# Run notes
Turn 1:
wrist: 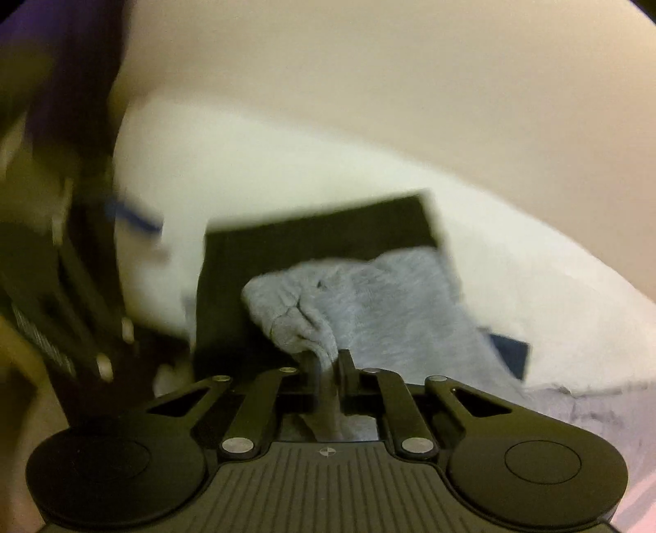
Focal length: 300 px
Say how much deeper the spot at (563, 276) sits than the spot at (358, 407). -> 23.2 cm
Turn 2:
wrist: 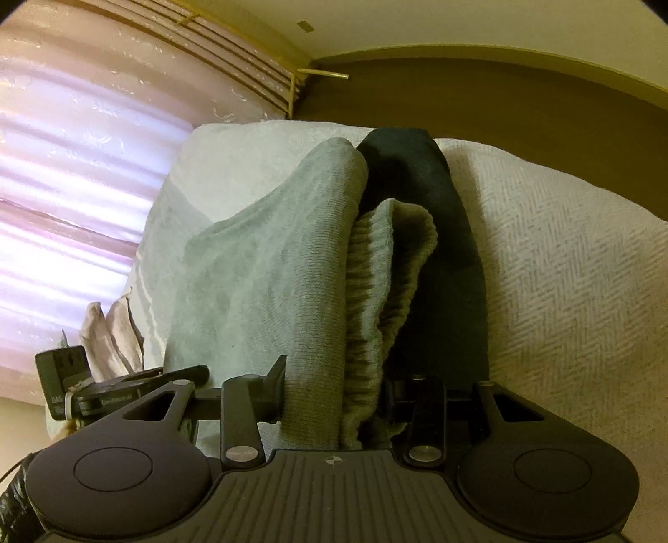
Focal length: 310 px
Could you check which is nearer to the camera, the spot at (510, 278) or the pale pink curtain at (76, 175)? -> the spot at (510, 278)
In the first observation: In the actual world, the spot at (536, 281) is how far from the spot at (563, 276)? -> 6.2 cm
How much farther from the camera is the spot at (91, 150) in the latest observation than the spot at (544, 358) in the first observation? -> 75.7 cm
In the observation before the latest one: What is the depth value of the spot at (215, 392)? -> 7.6 cm
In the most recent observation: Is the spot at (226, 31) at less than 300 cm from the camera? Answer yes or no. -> yes
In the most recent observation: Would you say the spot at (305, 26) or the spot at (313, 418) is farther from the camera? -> the spot at (305, 26)
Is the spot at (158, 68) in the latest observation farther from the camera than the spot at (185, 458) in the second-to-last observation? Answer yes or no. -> yes
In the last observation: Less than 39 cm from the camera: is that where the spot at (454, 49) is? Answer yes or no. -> no
